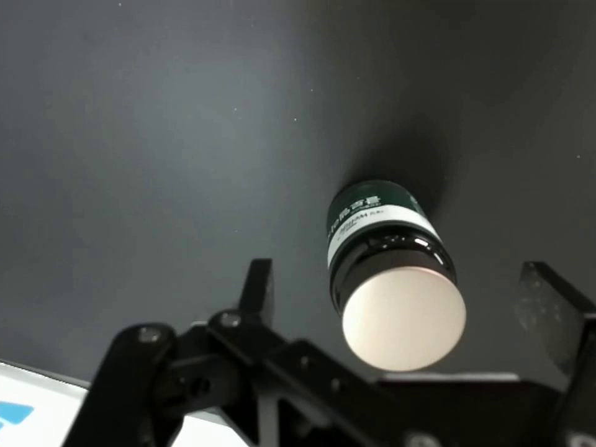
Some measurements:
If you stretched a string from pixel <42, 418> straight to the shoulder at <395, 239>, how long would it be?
about 31.8 cm
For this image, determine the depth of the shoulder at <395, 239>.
about 21.2 cm
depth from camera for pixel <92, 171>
about 30.3 cm
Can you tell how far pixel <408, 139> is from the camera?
about 28.5 cm
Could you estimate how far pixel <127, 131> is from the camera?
about 29.2 cm
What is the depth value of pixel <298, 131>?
about 28.7 cm
